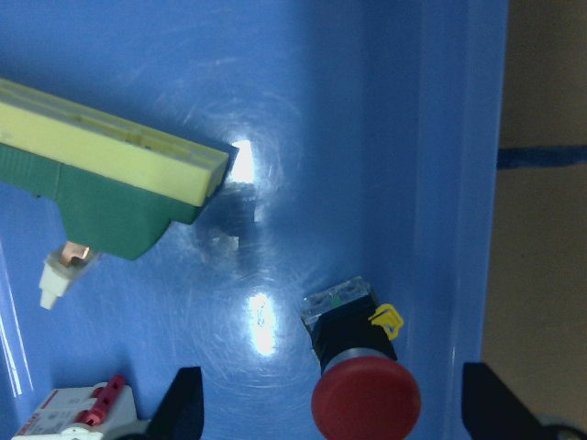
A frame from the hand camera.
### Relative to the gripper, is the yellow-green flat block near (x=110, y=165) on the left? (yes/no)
yes

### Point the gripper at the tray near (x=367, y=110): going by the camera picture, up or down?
up

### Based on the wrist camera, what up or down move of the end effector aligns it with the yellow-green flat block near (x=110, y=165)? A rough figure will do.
up 8 cm

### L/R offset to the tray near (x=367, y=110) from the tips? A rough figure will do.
right 2 cm

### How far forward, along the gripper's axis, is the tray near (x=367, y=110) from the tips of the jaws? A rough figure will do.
3 cm

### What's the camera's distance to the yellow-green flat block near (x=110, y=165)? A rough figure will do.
14 cm

